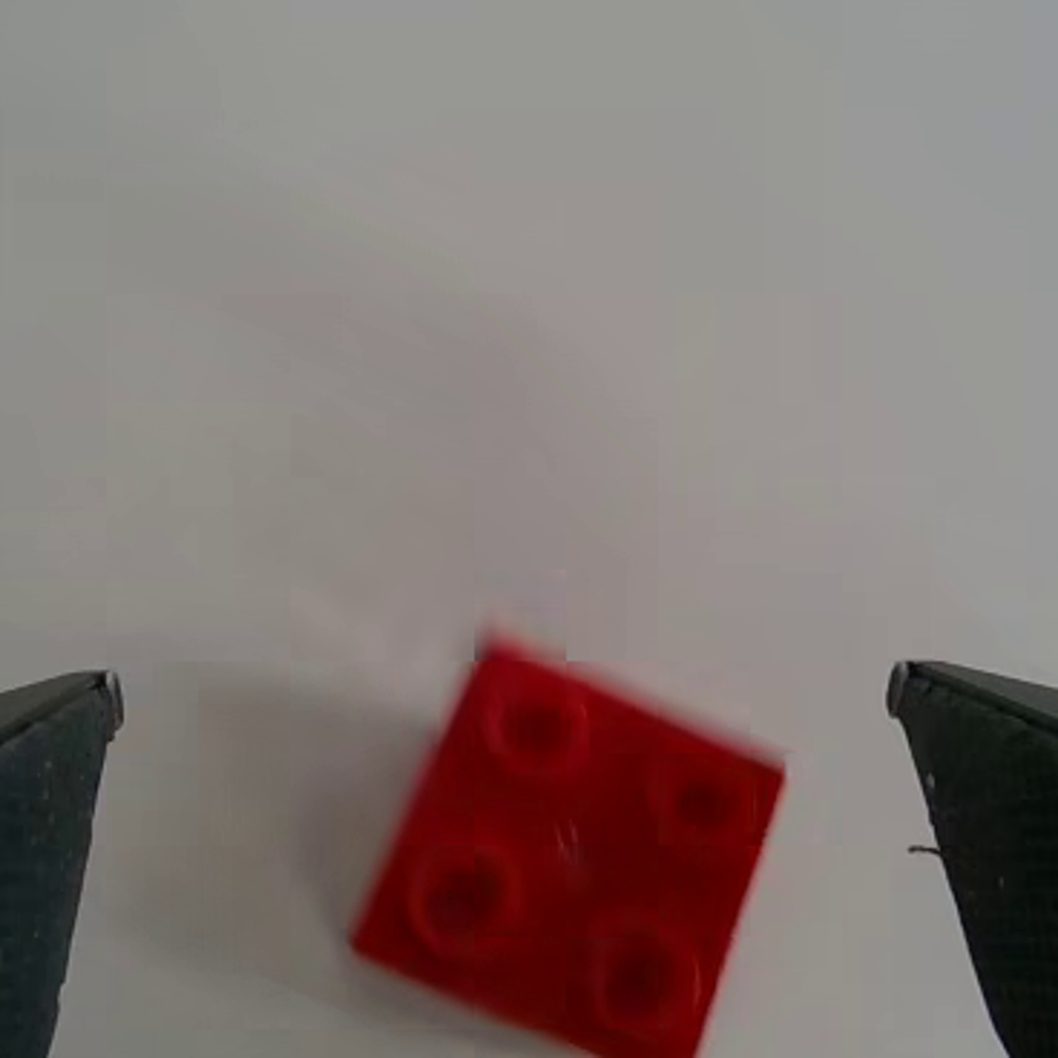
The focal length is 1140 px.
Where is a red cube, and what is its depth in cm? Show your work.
Pixel: (562, 886)
Edge pixels: (418, 793), (731, 930)
Span in pixels = √((731 - 418)² + (930 - 793)²) = 342 px
Actual span ≈ 3.1 cm
Depth = focal length · actual span / span in pixels = 1140 · 3.1 / 342 = 10.3 cm
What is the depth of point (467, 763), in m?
0.11
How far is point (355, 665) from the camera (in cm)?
13.8
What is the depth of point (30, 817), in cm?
8.3
